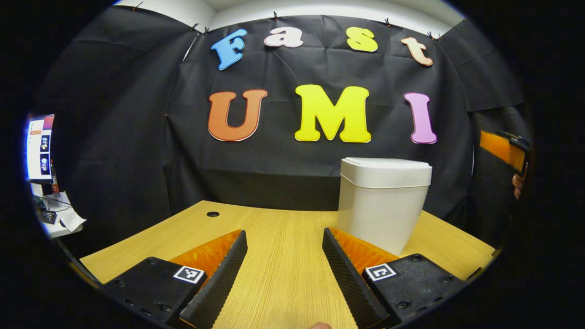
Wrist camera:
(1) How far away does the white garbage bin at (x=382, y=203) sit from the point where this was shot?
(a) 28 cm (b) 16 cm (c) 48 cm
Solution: a
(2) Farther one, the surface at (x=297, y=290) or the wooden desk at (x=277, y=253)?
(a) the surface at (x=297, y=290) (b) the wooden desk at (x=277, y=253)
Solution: b
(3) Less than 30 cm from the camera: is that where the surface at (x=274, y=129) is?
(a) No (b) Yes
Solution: a
